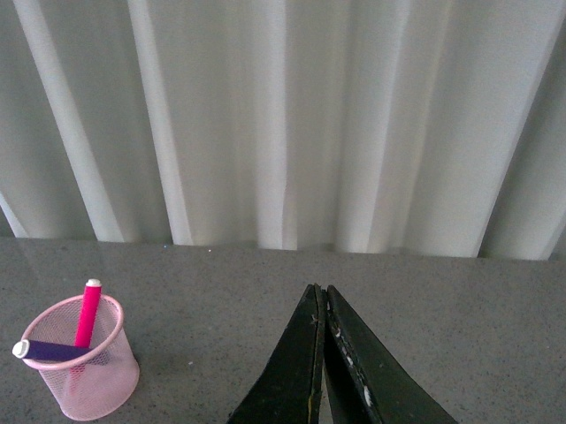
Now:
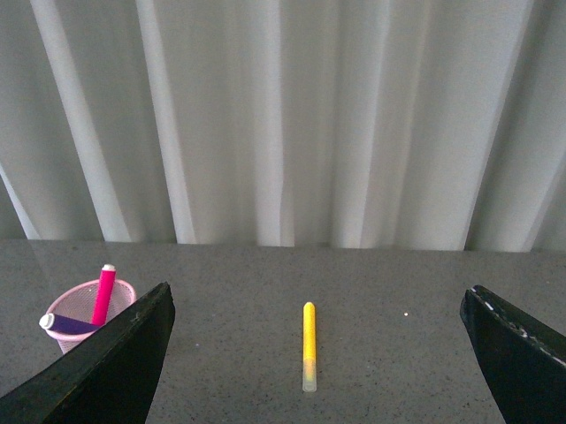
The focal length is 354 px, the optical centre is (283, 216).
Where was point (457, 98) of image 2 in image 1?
[480, 95]
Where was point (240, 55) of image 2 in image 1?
[240, 43]
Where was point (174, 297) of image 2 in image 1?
[168, 307]
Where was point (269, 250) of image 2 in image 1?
[270, 254]
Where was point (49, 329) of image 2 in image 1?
[23, 357]
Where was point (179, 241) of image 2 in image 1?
[175, 242]
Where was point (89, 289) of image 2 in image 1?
[73, 305]
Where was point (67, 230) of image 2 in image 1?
[57, 229]
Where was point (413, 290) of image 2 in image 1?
[424, 302]
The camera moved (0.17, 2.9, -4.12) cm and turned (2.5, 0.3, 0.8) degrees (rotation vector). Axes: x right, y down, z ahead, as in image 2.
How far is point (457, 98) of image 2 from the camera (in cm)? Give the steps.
In image 1: (480, 95)
Lens distortion: small
Without the rotation = (480, 95) rotated by (-2.5, -0.3, -0.8) degrees = (473, 110)
Shift in x = 473 - 457 = 16 px
Pixels from centre = 473 - 283 = 190 px
Depth = (focal length * move right - pixels from centre * move ahead) / shift = (354 * 0.17 - 190 * (-4.12)) / 16 = (60.18 - (-782.8)) / 16 = 842.98 / 16 = 52.7 cm
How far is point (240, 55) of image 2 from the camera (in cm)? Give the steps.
In image 1: (240, 43)
Lens distortion: small
Without the rotation = (240, 43) rotated by (-2.5, -0.3, -0.8) degrees = (237, 62)
Shift in y = 62 - 55 = 7 px, too small to triangulate
Depth: about 53.0 cm
